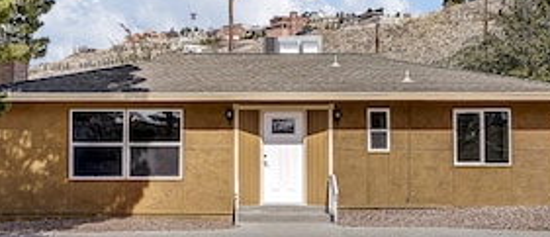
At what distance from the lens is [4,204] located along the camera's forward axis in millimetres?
17124

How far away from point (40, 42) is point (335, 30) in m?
46.1

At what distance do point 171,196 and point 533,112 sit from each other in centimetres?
664

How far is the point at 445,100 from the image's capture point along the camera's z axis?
17520 millimetres

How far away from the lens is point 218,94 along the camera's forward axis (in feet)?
55.1

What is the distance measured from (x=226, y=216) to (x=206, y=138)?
1.42m

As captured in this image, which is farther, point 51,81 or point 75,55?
point 75,55

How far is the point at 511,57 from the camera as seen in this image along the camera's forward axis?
30276 millimetres

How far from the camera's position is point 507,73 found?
30.5 meters

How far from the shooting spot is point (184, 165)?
17257 mm

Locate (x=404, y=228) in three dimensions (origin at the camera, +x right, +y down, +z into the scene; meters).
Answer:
(1.98, 1.69, 15.31)

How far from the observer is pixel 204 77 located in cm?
1820

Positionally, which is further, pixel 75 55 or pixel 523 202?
pixel 75 55

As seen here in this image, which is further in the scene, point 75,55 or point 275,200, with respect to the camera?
point 75,55

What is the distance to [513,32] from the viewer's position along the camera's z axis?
108 ft

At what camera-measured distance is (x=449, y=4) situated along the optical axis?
61.8 meters

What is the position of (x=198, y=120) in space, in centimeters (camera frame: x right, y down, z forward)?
(-136, 3, 1731)

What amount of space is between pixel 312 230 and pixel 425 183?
329 cm

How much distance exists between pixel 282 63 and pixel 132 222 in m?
5.42

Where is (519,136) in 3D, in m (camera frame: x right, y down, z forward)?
(4.36, 0.31, 17.83)

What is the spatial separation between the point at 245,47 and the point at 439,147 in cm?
3853
